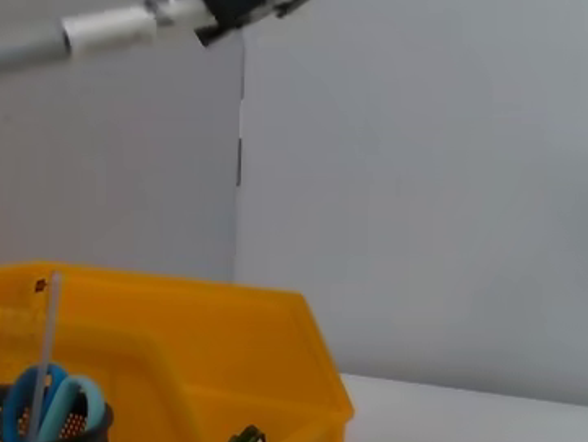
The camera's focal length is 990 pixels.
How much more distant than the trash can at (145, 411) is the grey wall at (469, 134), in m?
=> The range offset of the grey wall at (469, 134) beyond the trash can at (145, 411) is 0.414 meters.
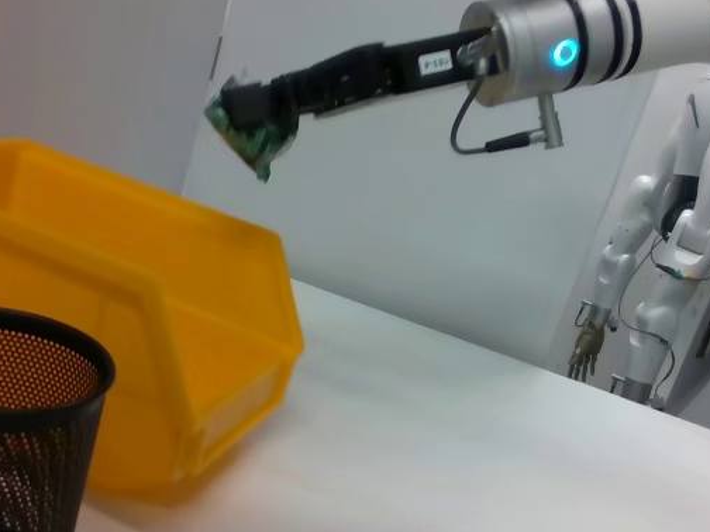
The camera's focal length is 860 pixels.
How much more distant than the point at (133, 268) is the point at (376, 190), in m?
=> The range offset of the point at (376, 190) beyond the point at (133, 268) is 0.449 meters.
